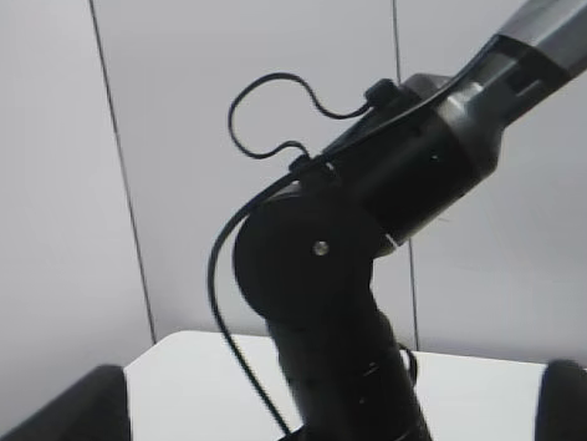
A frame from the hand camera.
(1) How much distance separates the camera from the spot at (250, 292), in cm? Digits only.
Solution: 27.0
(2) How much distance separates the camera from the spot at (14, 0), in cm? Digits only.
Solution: 71.9
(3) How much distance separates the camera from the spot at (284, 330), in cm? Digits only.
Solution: 27.6
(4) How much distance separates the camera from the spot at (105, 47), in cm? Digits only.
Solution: 82.7
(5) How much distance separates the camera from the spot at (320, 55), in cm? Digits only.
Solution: 70.6
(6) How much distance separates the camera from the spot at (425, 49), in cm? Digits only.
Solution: 65.4
